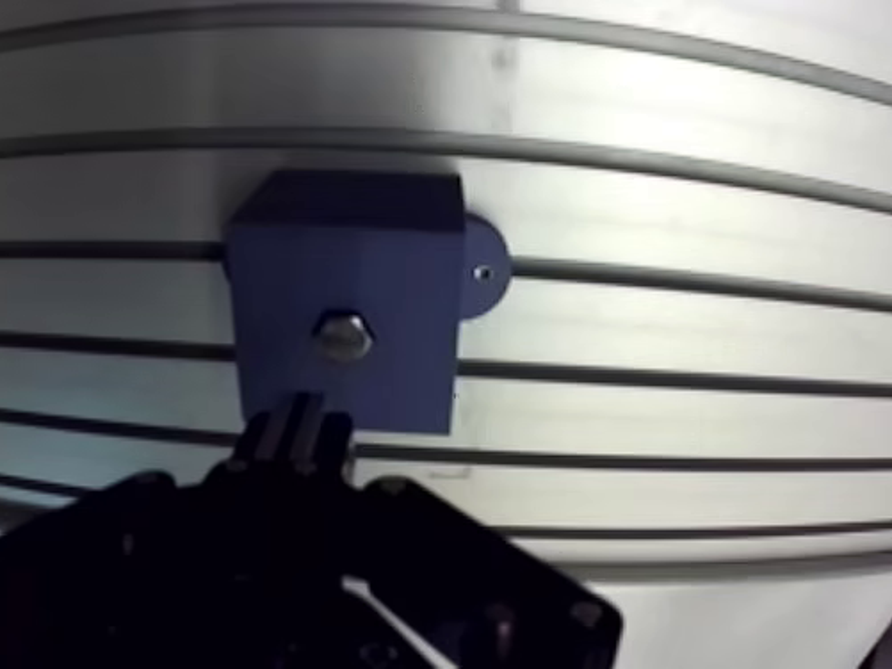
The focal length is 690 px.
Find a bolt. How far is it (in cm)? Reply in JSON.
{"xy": [340, 333], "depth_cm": 21.7}
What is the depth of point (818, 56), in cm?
22.9
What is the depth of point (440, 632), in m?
0.114
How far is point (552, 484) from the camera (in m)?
0.338
